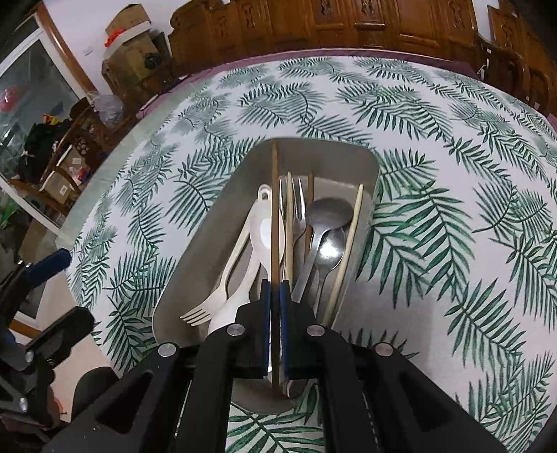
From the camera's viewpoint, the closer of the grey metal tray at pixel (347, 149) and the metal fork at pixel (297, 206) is the grey metal tray.
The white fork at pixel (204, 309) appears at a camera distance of 0.178 m.
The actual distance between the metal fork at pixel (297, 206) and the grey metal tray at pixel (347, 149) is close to 0.072 m.
